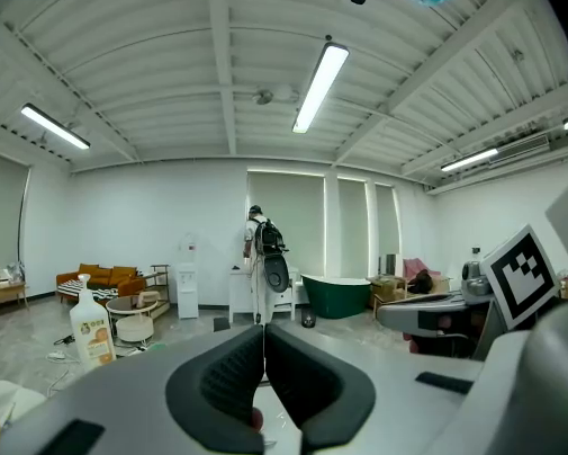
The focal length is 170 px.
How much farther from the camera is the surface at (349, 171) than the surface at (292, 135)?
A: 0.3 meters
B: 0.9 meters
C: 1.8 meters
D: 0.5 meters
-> B
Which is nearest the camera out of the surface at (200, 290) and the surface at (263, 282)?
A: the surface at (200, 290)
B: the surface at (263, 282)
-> B
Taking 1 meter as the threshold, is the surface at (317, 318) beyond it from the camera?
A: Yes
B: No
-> A
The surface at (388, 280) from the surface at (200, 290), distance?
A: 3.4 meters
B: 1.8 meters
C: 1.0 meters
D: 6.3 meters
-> A
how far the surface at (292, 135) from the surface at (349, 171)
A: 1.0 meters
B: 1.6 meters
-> B
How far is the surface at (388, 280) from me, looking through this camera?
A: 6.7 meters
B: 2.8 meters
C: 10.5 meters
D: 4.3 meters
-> B
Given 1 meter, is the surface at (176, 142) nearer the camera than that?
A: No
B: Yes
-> A
